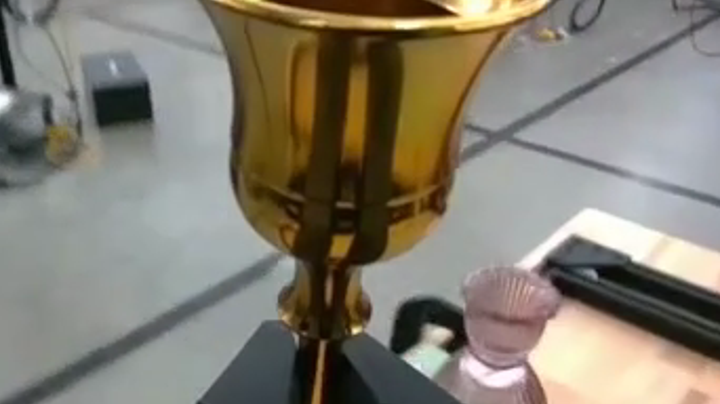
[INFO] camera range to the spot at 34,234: 219 cm
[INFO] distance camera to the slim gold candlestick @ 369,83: 7 cm
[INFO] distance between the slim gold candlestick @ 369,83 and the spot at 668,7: 531 cm
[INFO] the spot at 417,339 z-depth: 61 cm
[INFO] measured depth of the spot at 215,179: 259 cm
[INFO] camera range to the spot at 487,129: 305 cm
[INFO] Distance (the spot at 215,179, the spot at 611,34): 276 cm
